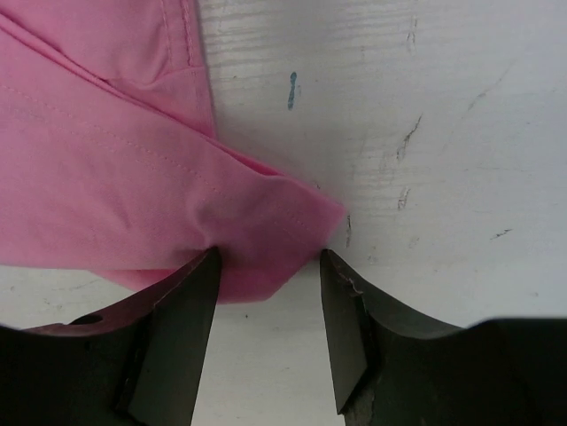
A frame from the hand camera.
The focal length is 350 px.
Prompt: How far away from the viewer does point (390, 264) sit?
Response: About 15.1 cm.

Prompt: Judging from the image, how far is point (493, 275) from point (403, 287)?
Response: About 3.9 cm.

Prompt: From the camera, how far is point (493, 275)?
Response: About 15.3 cm.

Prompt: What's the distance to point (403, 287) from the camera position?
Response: About 15.7 cm.

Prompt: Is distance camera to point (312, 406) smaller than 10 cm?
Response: No.

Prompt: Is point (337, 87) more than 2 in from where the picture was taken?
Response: Yes.

